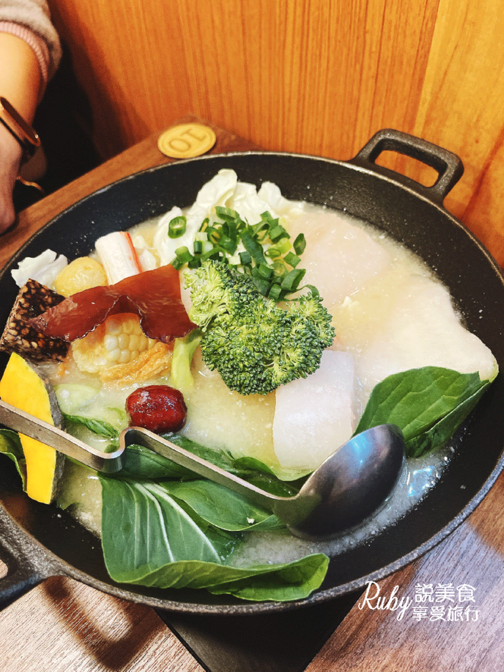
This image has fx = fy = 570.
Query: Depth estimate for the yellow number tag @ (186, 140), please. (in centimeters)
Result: It's 42.2 centimeters away.
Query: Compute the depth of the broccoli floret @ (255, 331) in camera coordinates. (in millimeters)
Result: About 271 millimeters from the camera.
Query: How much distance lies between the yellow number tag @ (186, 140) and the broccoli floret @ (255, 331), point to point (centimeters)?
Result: Somewhere around 21.3 centimeters.
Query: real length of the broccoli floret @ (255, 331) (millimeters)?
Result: I'd put the broccoli floret @ (255, 331) at 75 millimeters.
